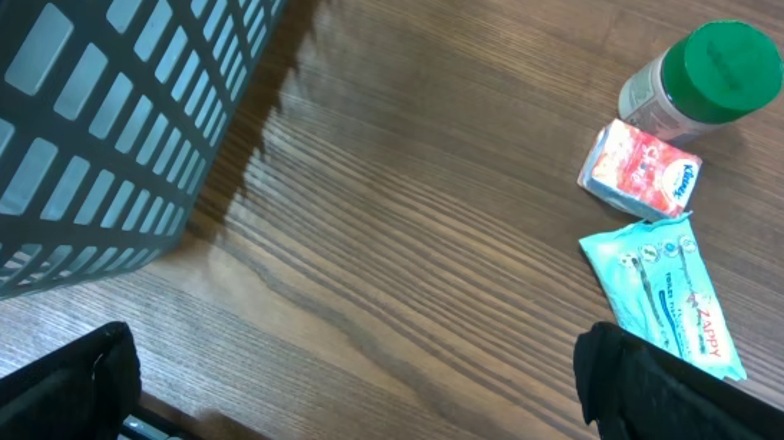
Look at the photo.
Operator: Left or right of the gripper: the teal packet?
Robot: right
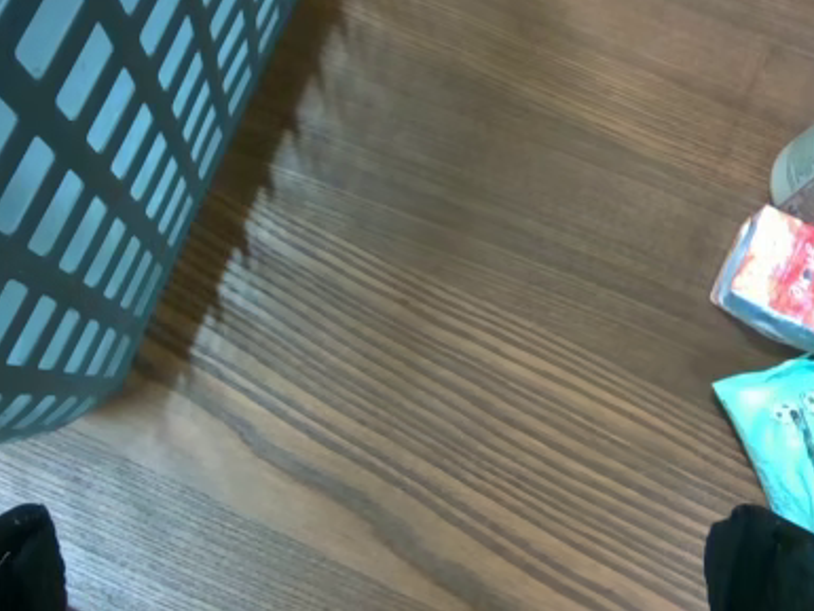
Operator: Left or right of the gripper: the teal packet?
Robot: right
